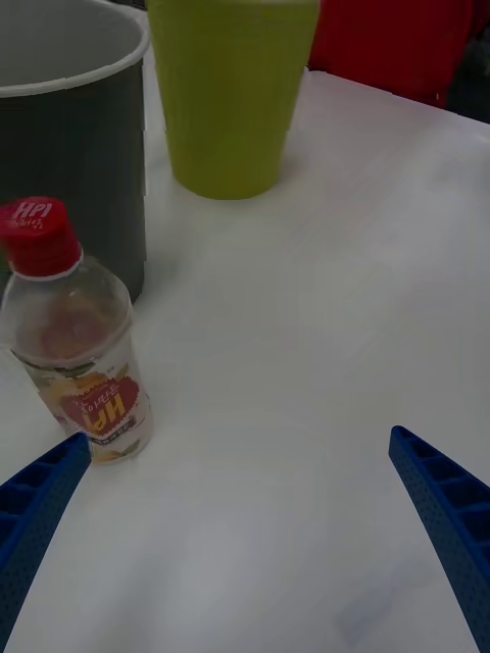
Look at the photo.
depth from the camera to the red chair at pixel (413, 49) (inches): 30.7
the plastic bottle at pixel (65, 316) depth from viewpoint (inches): 7.8
